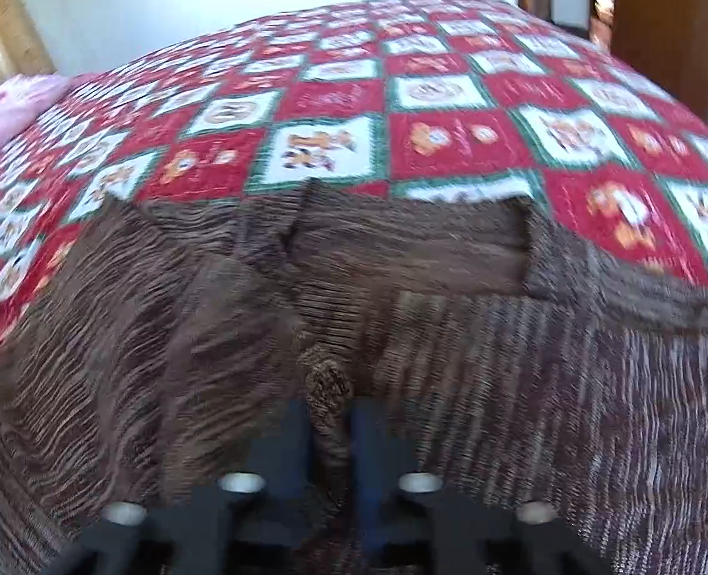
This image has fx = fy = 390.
<question>Range to point (497, 12) in meters?</question>
<answer>about 0.57 metres</answer>
<question>i need the depth for point (47, 400)
[meters]</question>
<answer>about 0.13 metres</answer>
<question>Compute the depth of point (47, 206) in camera coordinates. [meters]</question>
<answer>about 0.30 metres</answer>
<question>Please compare point (51, 70) and point (273, 19) and say which is nearer to the camera.</question>
<answer>point (273, 19)</answer>
